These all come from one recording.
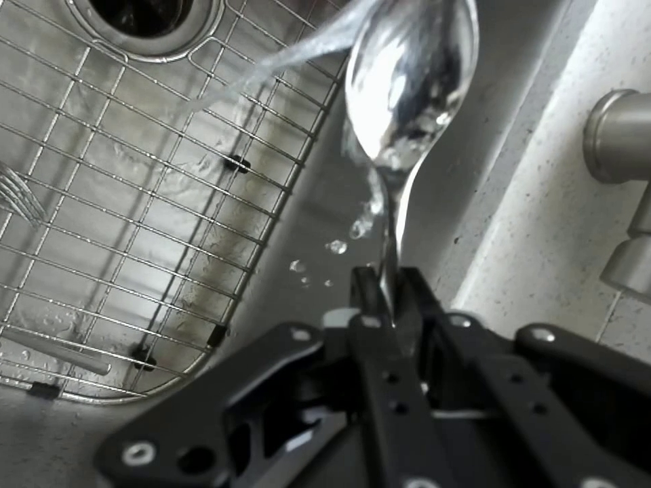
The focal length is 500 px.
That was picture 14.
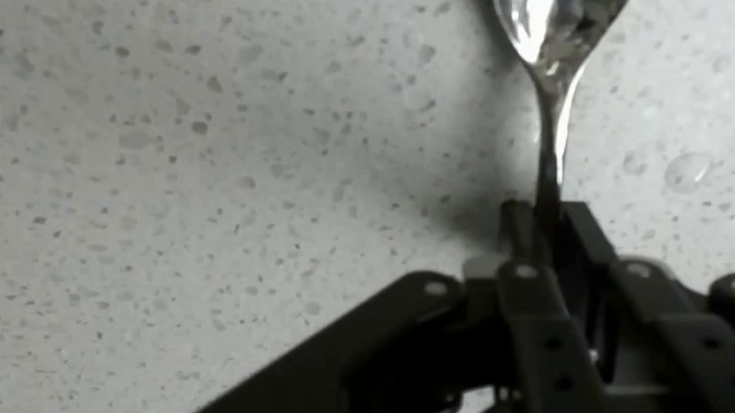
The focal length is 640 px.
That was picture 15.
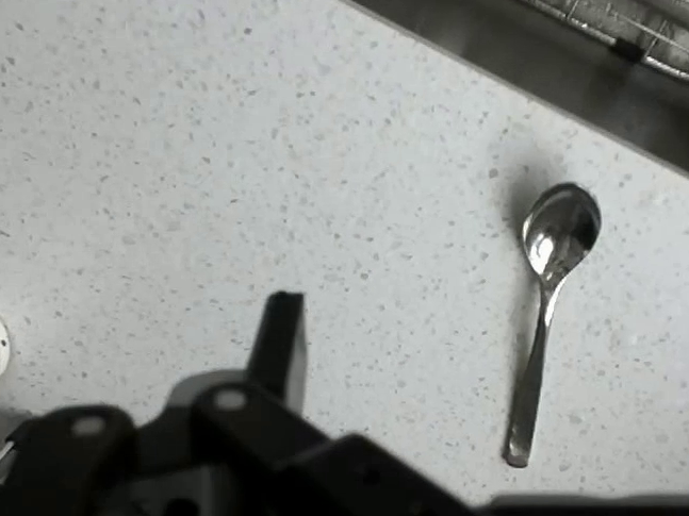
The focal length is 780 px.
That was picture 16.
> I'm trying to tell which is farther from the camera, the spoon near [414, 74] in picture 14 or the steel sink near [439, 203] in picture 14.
the steel sink
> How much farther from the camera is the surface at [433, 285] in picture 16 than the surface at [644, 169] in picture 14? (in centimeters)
9.8 cm
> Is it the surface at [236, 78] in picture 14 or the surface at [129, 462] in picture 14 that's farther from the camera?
the surface at [236, 78] in picture 14
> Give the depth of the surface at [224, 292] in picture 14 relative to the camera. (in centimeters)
approx. 44.9 cm
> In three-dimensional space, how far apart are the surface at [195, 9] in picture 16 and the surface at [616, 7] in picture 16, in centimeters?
approx. 31.1 cm
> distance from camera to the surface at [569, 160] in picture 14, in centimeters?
approx. 29.5 cm
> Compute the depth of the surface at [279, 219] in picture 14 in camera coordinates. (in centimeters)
approx. 46.2 cm
